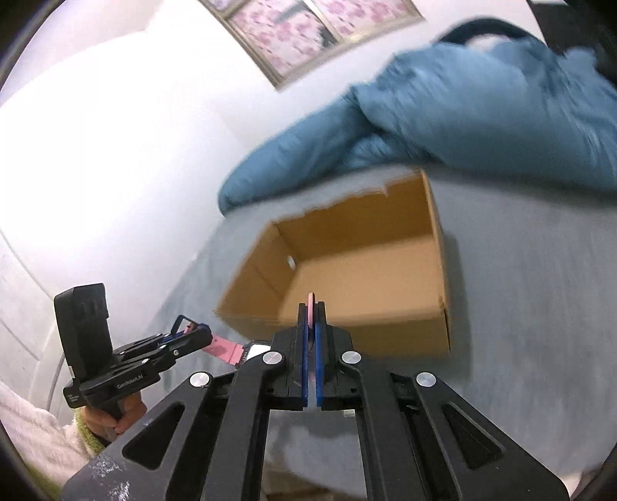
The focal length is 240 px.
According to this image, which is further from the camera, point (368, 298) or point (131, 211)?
point (131, 211)

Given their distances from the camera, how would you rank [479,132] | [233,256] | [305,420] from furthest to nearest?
1. [233,256]
2. [479,132]
3. [305,420]

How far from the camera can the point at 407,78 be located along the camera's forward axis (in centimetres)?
36.1

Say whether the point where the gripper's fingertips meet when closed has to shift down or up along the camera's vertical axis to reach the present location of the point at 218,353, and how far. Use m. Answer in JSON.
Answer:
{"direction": "down", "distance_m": 0.071}

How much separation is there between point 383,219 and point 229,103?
2092 millimetres

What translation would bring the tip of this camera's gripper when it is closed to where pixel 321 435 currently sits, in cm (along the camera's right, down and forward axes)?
(0.3, 16.5, 7.8)

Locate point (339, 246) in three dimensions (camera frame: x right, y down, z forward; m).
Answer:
(0.040, -0.011, 0.437)

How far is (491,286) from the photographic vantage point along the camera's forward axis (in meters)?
0.229

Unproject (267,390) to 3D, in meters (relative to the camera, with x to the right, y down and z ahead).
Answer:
(-0.016, 0.044, 0.067)

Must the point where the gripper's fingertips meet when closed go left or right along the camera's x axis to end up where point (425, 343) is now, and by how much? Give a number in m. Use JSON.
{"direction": "right", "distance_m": 0.101}

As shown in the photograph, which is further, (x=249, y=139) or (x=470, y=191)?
(x=249, y=139)

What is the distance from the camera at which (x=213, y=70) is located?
1510 mm

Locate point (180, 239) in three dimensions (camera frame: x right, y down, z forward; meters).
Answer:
(-0.921, -0.092, 1.416)

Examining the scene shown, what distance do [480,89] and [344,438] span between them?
0.490 m

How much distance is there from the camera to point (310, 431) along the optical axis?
0.216 meters

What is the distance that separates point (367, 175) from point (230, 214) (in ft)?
2.442

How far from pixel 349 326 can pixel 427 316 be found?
0.079 meters

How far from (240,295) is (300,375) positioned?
0.318m

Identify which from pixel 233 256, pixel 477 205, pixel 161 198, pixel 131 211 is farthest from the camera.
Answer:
pixel 161 198

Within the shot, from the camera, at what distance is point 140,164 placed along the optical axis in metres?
1.182

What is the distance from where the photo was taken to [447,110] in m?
0.296

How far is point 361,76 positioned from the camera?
4.633 feet

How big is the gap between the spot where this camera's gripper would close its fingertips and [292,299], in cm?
30.4

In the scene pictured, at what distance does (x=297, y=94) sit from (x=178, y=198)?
1230mm

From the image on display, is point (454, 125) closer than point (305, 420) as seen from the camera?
No

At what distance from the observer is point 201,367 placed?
1.307 ft

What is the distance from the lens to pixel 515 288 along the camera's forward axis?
0.667 ft
